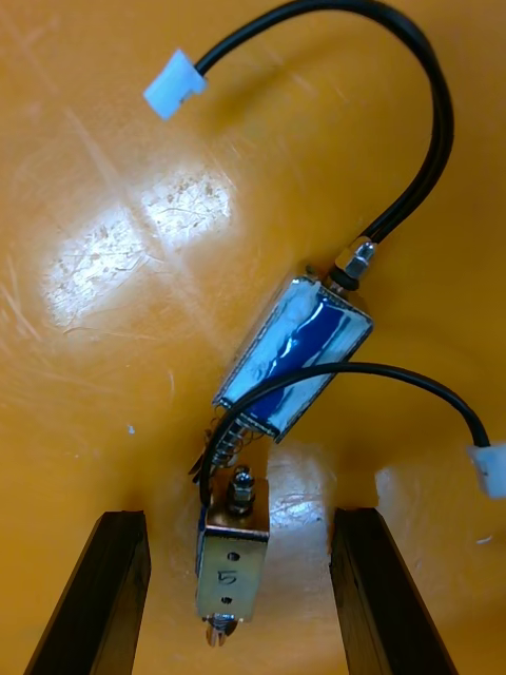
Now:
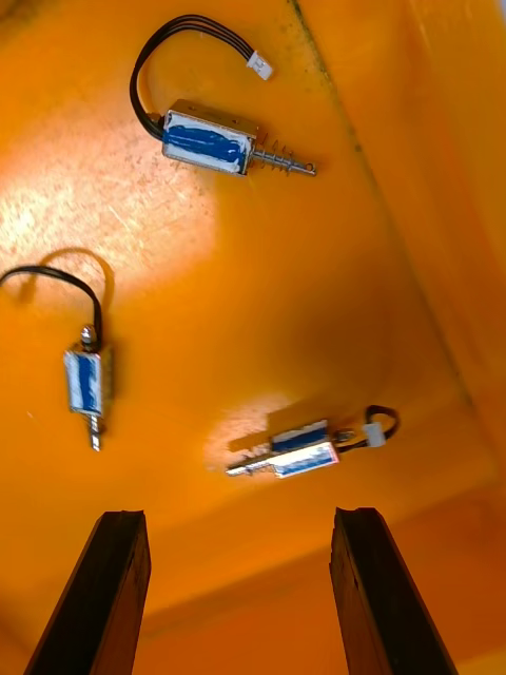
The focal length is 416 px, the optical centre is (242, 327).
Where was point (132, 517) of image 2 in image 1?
on the gripper
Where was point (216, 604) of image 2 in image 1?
out of view
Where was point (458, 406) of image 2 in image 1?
out of view
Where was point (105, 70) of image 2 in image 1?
out of view
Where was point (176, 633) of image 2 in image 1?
out of view
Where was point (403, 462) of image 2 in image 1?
out of view
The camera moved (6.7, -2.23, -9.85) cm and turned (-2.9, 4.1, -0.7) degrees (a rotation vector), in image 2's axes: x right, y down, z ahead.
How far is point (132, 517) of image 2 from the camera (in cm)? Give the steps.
In image 1: it moves with the camera, so can't triangulate
Depth by eye ≈ 9.8 cm
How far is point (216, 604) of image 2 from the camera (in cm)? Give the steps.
In image 1: out of view, so can't triangulate
Depth by eye ≈ 23.1 cm
